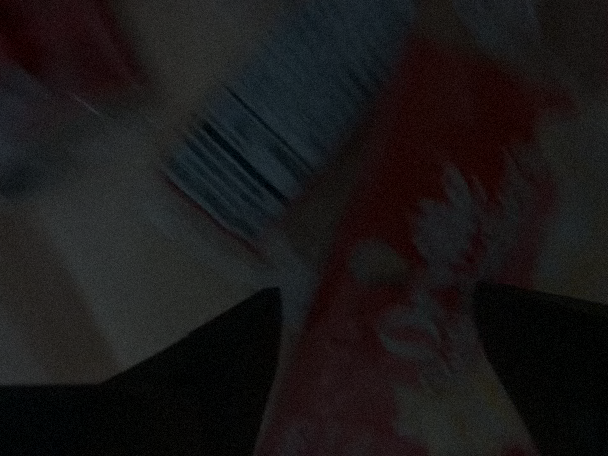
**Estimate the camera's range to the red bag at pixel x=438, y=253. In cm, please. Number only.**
14.1

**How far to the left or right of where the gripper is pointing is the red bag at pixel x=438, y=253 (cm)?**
right by 2.4

